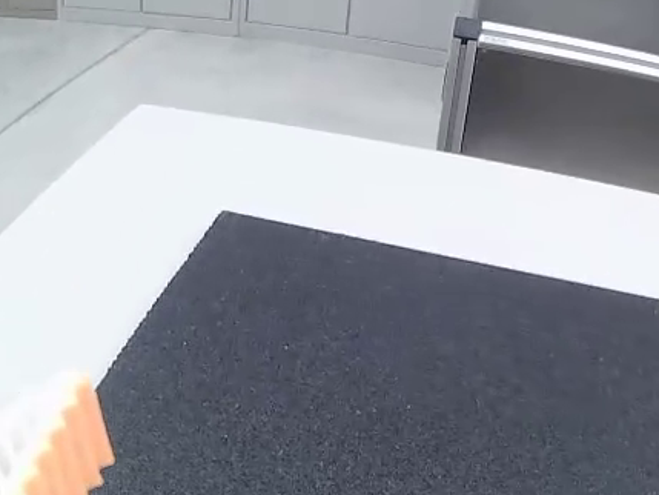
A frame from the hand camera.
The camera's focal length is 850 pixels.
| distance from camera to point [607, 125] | 129.6cm. |
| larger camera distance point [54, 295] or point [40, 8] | Point [40, 8]. |
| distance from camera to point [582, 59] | 122.8cm. |
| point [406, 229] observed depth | 83.9cm. |
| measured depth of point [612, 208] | 91.5cm. |
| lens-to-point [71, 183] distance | 87.9cm. |
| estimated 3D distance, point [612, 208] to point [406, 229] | 25.4cm. |
